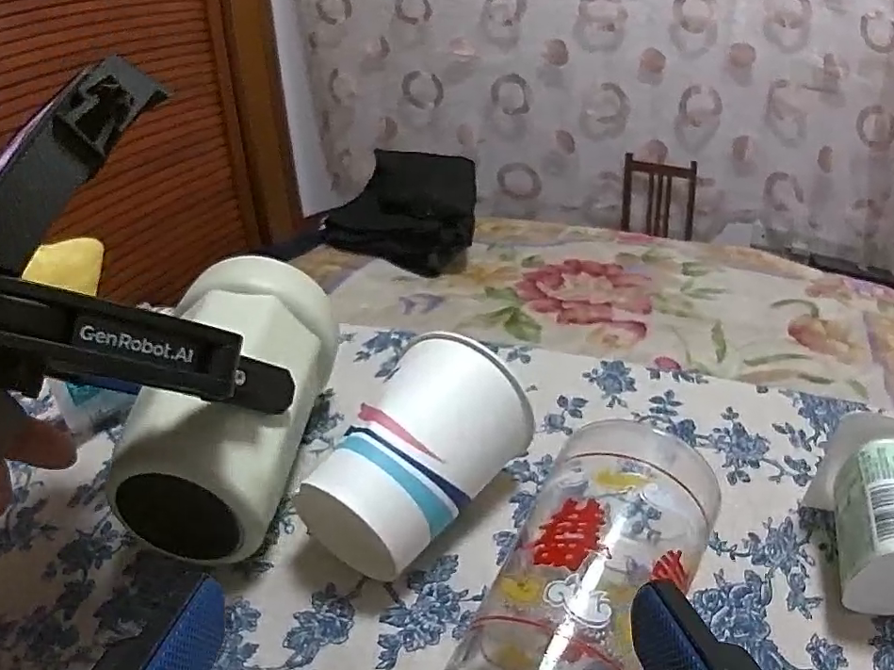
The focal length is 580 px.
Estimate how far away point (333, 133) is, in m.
2.02
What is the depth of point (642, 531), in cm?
15.5
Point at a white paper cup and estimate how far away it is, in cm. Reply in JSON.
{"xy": [420, 449], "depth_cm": 20.2}
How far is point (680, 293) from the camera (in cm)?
98.4
